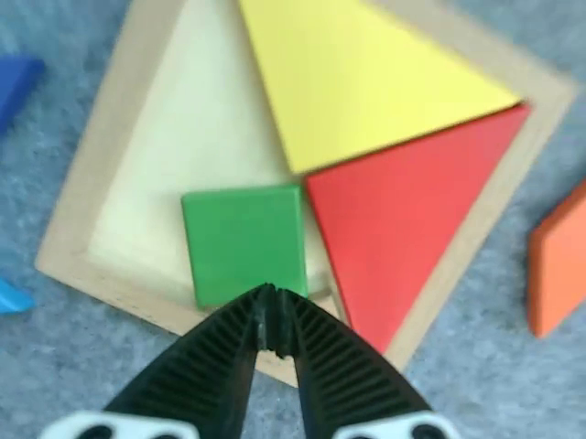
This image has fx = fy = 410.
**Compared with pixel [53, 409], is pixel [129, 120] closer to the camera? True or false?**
True

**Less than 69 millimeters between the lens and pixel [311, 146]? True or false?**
False

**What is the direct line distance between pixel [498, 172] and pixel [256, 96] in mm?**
The distance from pixel [498, 172] to pixel [256, 96] is 77 millimeters.

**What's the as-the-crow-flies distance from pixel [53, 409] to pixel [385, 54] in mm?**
Going straight from pixel [53, 409] to pixel [385, 54] covers 161 millimeters.

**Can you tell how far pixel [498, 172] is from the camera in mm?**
Relative to the camera, pixel [498, 172] sits at a depth of 126 millimeters.

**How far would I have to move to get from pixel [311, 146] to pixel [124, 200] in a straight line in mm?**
The estimated distance from pixel [124, 200] to pixel [311, 146] is 60 millimeters.

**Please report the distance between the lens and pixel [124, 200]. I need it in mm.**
The camera is separated from pixel [124, 200] by 128 millimeters.

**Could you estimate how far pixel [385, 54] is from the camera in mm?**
In this image, the depth of pixel [385, 54] is roughly 117 millimeters.

